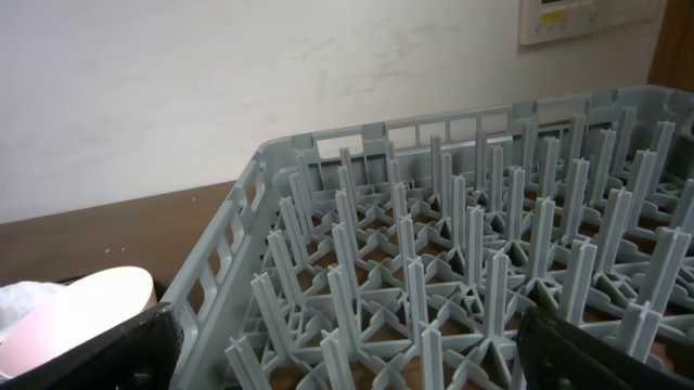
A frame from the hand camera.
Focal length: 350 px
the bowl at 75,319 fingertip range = 0.38 m
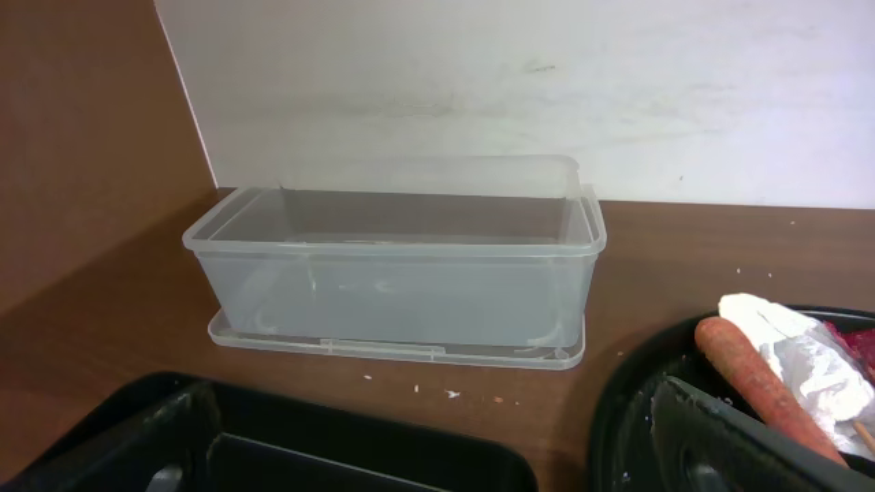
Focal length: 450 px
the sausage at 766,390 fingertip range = 0.28 m
